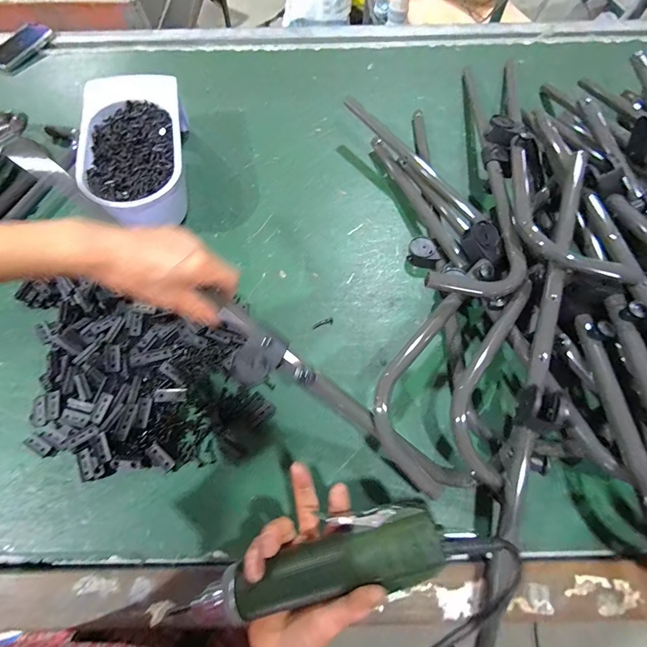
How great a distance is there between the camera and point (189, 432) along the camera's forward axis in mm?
399

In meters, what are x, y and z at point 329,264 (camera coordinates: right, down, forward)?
(0.009, -0.092, 0.521)

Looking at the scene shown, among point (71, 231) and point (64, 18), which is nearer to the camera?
point (71, 231)

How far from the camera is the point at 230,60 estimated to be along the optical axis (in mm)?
766

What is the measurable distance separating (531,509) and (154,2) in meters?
1.33

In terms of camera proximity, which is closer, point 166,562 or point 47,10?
point 166,562

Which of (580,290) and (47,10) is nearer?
(580,290)

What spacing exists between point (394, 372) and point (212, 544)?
10.35 inches

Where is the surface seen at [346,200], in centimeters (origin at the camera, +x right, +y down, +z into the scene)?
(4.1, -21.6, 58.1)

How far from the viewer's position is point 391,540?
25.5 centimetres

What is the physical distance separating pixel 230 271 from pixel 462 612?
0.39m

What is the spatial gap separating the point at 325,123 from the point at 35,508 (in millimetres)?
748

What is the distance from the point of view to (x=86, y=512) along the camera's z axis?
0.36 m

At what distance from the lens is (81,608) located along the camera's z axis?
0.32 m

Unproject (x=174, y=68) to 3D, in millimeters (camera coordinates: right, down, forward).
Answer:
(-348, -592, 770)

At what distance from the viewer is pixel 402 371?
0.36m

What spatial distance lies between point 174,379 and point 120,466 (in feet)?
0.36

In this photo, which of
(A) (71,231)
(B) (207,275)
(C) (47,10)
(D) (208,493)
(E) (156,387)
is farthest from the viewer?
(C) (47,10)

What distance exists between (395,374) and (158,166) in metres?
0.47

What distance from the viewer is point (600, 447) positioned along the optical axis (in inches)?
14.39

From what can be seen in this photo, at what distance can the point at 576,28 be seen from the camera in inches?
31.39

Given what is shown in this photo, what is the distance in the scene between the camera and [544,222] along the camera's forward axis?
1.590 ft

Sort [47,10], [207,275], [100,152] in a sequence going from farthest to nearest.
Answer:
[47,10], [100,152], [207,275]
